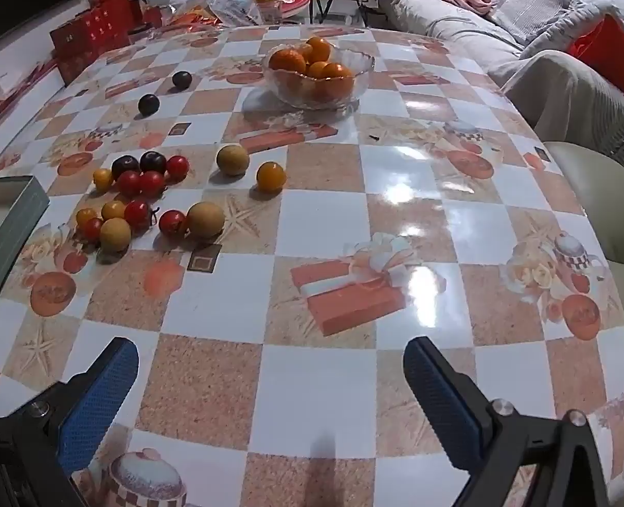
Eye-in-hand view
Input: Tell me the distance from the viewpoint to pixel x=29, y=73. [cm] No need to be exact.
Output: Estimated at 129 centimeters.
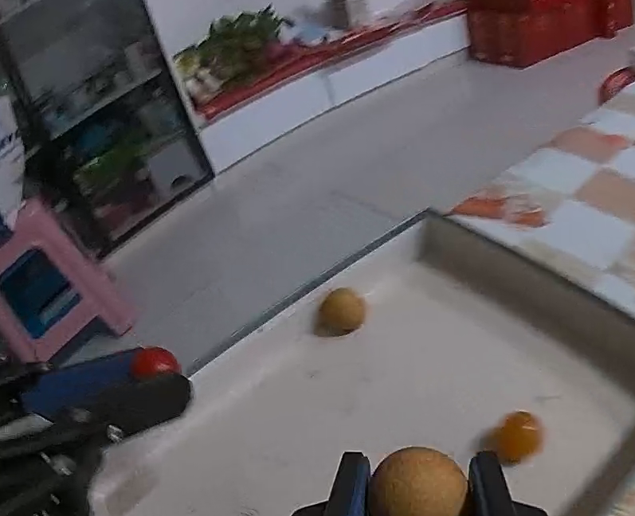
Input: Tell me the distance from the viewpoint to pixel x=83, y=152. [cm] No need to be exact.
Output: Estimated at 150 centimeters.
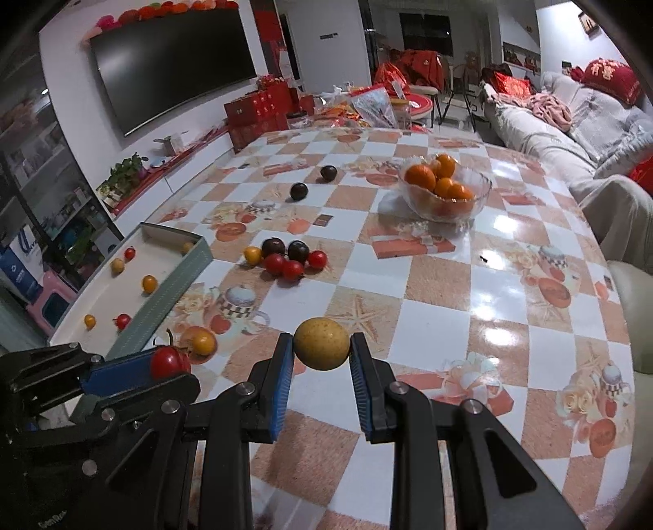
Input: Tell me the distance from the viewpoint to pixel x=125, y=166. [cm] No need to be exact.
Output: Estimated at 137 centimeters.
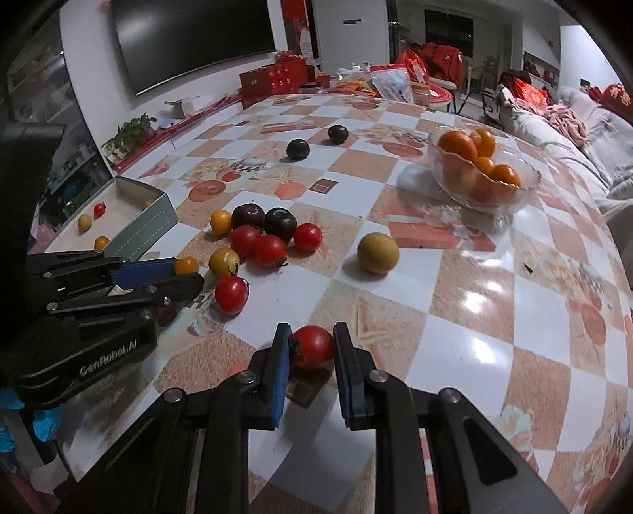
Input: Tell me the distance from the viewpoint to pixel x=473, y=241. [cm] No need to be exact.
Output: Estimated at 17 centimeters.
